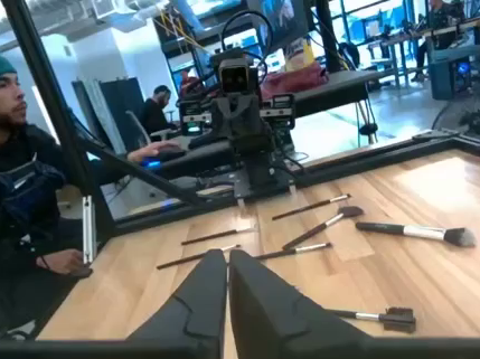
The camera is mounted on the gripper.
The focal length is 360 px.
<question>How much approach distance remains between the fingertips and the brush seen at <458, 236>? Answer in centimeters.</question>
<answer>27.6 cm</answer>
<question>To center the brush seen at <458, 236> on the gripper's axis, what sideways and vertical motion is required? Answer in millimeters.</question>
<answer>right 293 mm, down 124 mm</answer>
